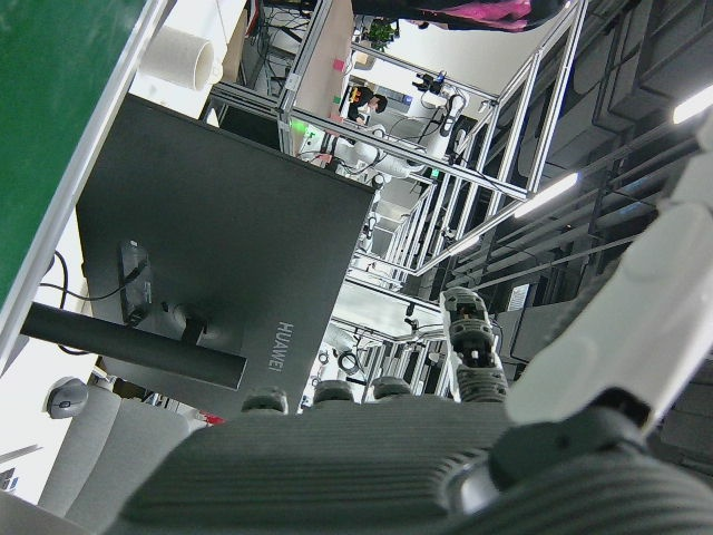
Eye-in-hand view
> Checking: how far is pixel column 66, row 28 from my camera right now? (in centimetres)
17.7 centimetres.
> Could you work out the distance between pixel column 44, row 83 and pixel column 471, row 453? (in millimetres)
Roughly 180 millimetres in a straight line.
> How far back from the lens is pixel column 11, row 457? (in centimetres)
I'd say 82.2 centimetres.
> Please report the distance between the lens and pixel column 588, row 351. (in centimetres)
About 8.0 centimetres.
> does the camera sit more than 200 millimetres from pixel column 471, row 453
no
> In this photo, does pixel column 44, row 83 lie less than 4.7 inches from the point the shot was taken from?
no
